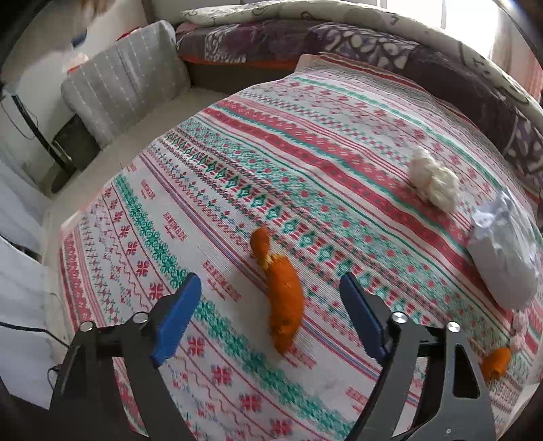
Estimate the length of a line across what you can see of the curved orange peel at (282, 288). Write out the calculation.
Physical size: about 2.3 cm
Edge pixels: (266, 292), (301, 284)
Size in the image = sqrt((301 - 266)^2 + (292 - 284)^2) = 36 px
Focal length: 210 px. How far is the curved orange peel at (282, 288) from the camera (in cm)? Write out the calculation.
Distance = focal length * physical size / size in the image = 210 * 2.3 / 36 = 13.4 cm
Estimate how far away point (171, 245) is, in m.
0.172
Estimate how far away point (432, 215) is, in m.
0.154
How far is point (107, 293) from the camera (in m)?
0.152
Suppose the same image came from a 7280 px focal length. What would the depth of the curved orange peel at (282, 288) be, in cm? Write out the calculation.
Distance = focal length * physical size / size in the image = 7280 * 2.3 / 36 = 465.1 cm
